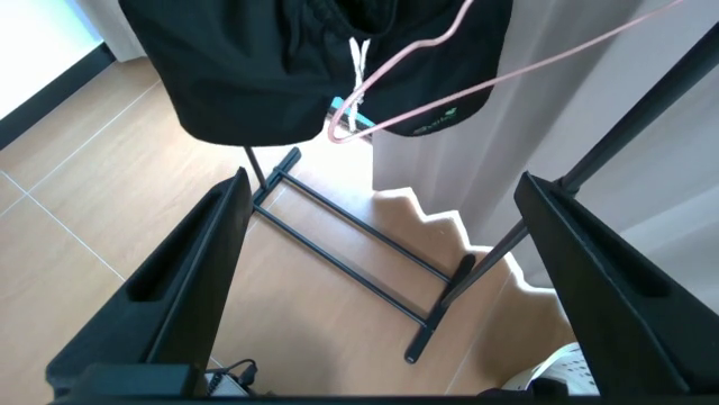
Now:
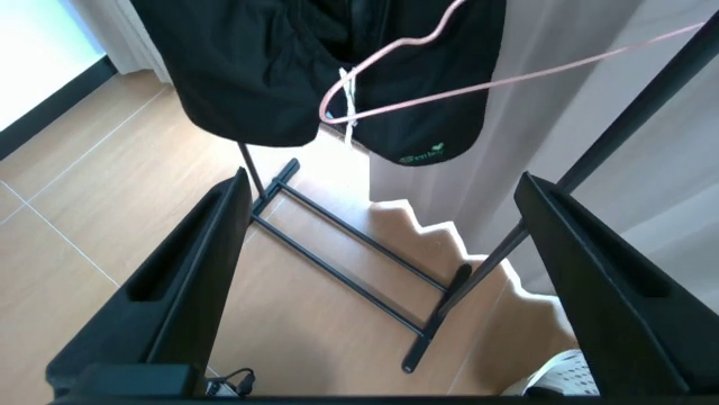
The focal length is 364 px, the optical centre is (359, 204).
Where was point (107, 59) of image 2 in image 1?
[105, 46]
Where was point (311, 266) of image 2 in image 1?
[313, 256]
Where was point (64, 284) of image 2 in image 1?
[66, 274]
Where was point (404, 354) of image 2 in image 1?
[407, 345]
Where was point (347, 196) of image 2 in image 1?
[350, 185]
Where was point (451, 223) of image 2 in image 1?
[455, 212]
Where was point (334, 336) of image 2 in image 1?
[336, 327]
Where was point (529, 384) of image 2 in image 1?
[534, 376]
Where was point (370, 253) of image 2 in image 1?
[373, 243]
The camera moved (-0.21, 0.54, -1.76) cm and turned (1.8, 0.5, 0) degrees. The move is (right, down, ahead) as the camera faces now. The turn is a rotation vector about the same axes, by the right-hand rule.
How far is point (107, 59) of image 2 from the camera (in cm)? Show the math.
In image 1: (105, 46)
Lens distortion: small
Without the rotation = (105, 46) rotated by (-1.8, -0.5, 0) degrees = (104, 58)
Disparity in x = 104 - 107 = -3 px, too small to triangulate
Depth by eye ≈ 159.0 cm
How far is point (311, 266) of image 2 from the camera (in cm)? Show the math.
In image 1: (313, 256)
Lens distortion: small
Without the rotation = (313, 256) rotated by (-1.8, -0.5, 0) degrees = (310, 268)
Disparity in y = 268 - 266 = 2 px, too small to triangulate
Depth by eye ≈ 125.7 cm
